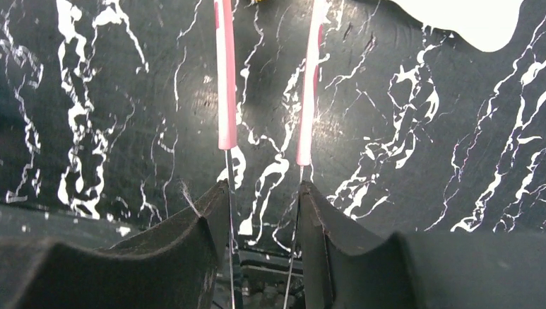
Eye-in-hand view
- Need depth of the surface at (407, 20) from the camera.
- 24.4 cm
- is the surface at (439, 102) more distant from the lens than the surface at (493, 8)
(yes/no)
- yes
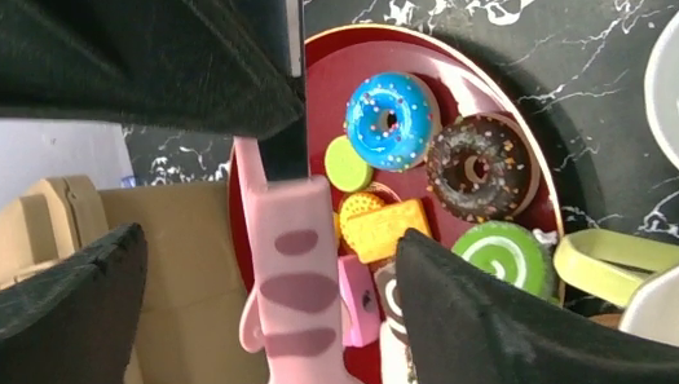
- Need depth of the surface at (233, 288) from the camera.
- 51.5 cm
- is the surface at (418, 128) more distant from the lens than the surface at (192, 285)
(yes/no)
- no
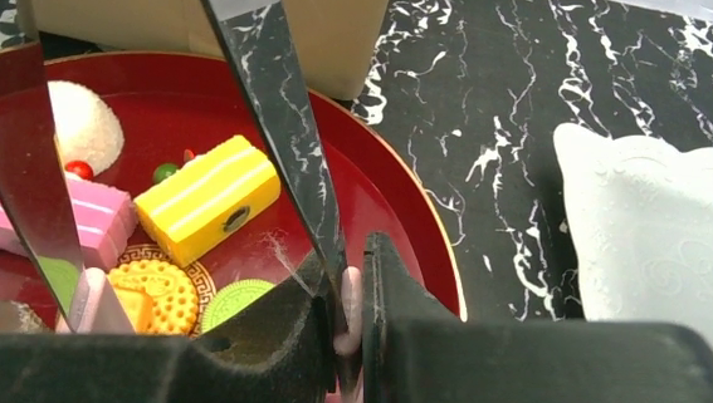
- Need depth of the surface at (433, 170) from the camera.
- 33.7 cm
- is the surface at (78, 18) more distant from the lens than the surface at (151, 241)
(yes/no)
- yes
